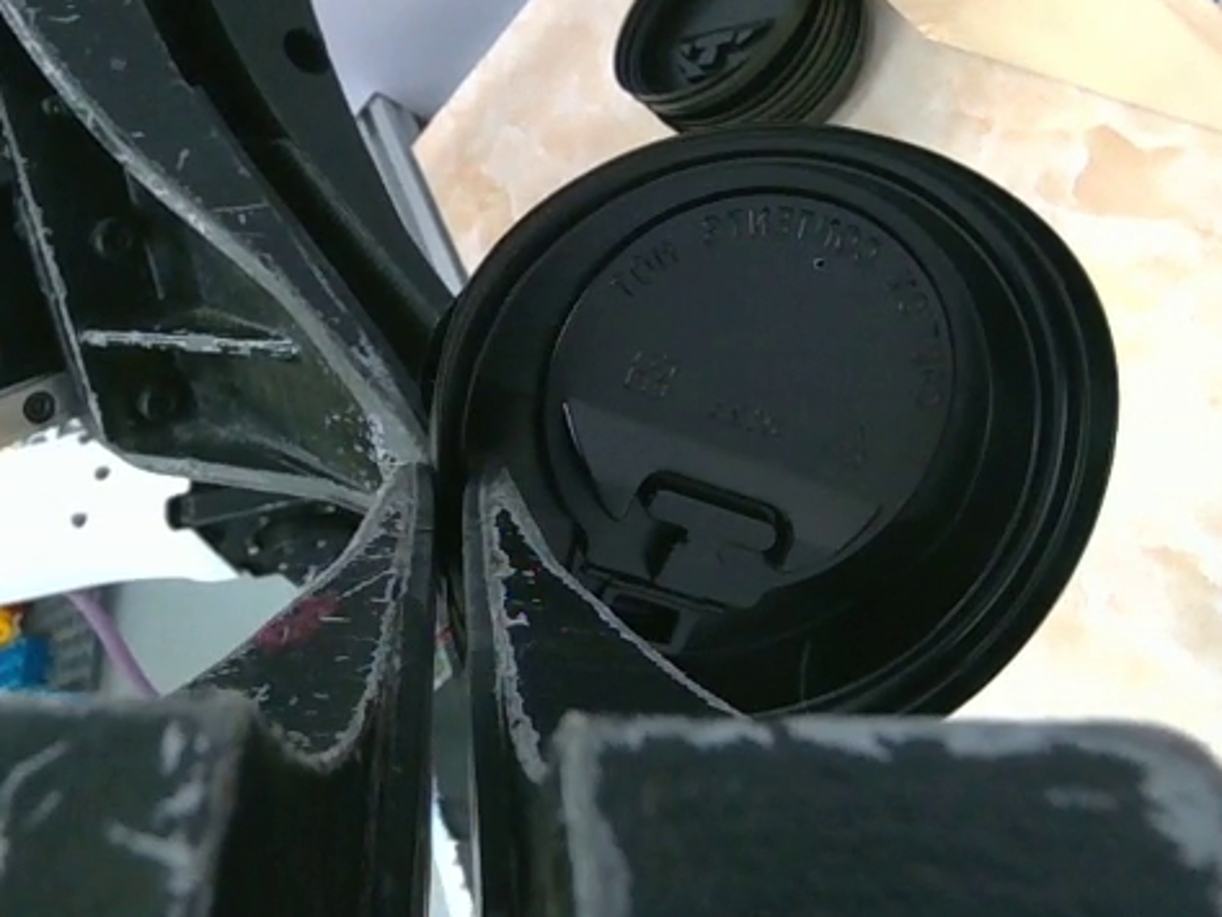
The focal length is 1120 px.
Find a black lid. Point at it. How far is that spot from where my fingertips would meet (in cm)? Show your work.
Where the fingertips would meet: at (456, 490), depth ≈ 14.9 cm
Black lid: at (778, 365), depth ≈ 16.1 cm
Forward = object depth - fingertip depth = 16.1 - 14.9 = 1.2 cm
Right of the fingertips ≈ 4.6 cm
Down from the fingertips ≈ -1.6 cm
Distance = √(forward² + right² + down²) = √(1.2² + 4.6² + (-1.6)²) = 5.0 cm
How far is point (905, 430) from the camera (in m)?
0.161
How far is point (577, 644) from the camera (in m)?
0.087
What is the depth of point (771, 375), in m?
0.162
